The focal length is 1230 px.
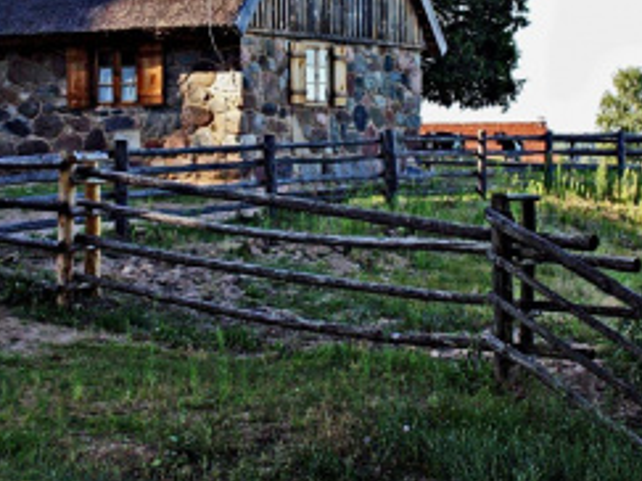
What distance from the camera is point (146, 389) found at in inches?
340

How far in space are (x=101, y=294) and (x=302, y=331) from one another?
2.47 meters

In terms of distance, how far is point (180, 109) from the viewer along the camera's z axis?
809 inches

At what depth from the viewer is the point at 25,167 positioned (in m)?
13.3

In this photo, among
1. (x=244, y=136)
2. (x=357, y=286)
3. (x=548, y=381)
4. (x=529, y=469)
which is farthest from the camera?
(x=244, y=136)

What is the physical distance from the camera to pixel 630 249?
1679cm

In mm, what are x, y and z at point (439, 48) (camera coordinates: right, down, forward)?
(2512, -4042, 25633)

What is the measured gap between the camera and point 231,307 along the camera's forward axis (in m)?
10.9

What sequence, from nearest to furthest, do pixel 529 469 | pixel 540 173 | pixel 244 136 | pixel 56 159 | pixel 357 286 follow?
pixel 529 469
pixel 357 286
pixel 56 159
pixel 244 136
pixel 540 173

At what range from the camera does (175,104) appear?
2055cm

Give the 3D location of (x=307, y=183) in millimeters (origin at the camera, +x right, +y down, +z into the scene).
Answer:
(-218, -960, 20656)

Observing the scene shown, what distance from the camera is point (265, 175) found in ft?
58.0

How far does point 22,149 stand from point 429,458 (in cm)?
1566

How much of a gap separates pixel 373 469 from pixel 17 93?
52.3ft

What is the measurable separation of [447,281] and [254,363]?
4.43 meters

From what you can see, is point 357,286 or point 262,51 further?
point 262,51

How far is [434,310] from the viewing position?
11.6 m

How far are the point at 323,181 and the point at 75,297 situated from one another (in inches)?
334

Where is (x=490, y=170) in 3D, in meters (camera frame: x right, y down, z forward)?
(3.34, -1.38, 24.10)

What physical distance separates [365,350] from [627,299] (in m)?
3.12

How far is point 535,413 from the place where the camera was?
7948 mm

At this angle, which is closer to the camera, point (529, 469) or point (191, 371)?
point (529, 469)

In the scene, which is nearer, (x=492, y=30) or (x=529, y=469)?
(x=529, y=469)
